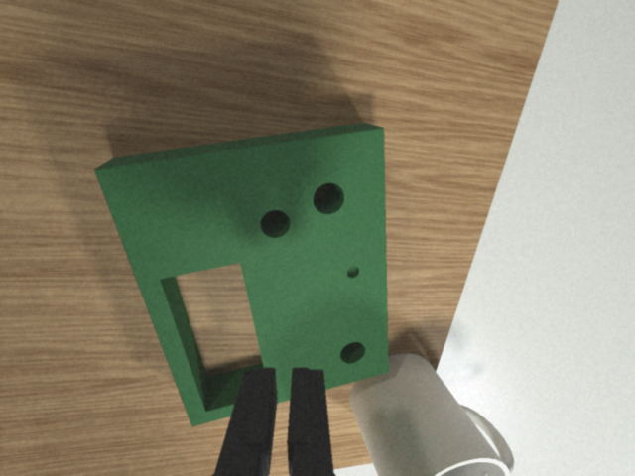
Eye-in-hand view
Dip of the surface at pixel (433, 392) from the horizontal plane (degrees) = 90
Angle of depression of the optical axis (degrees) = 63
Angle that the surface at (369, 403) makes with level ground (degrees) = 90
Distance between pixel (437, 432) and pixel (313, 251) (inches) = 6
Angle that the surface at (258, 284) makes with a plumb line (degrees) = 90
